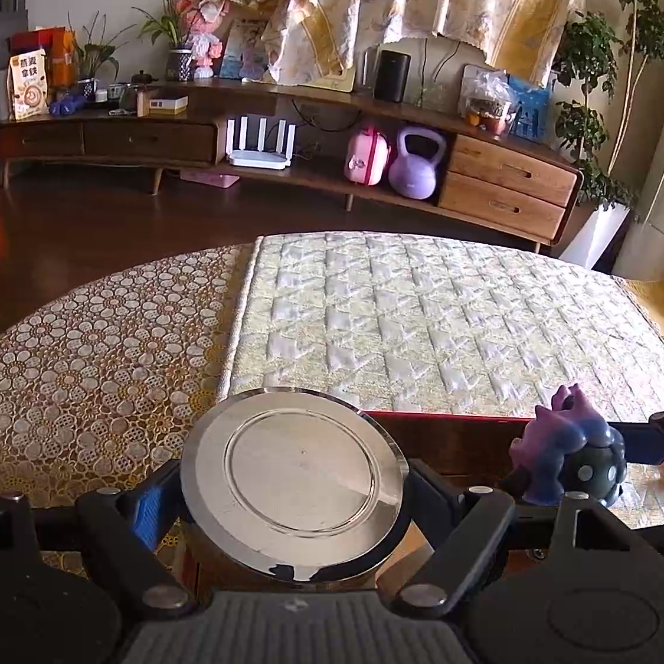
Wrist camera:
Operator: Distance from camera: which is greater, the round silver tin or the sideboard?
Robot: the sideboard
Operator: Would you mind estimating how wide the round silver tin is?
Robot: 0.066 meters
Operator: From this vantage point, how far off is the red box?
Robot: 0.203 meters
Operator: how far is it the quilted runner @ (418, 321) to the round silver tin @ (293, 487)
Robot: 0.275 meters
